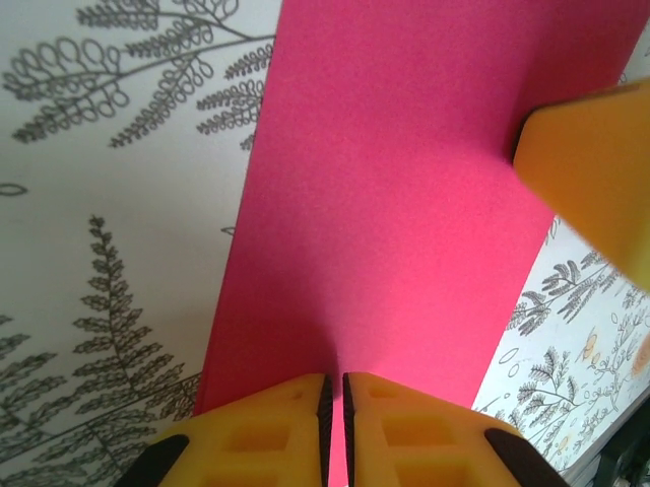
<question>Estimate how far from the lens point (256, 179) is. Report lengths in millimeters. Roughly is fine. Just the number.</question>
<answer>67</answer>
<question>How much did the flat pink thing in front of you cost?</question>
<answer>I can't tell from the photo</answer>
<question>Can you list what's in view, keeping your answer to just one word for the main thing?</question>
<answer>Paper</answer>
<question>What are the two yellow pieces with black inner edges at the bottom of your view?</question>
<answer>My gripper's fingers</answer>
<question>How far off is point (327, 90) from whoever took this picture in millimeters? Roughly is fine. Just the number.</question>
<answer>69</answer>
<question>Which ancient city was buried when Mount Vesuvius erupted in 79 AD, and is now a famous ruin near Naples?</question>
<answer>Pompeii</answer>
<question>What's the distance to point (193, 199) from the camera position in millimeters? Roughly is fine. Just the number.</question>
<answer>63</answer>
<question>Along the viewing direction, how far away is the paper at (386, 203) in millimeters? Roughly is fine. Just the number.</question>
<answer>85</answer>
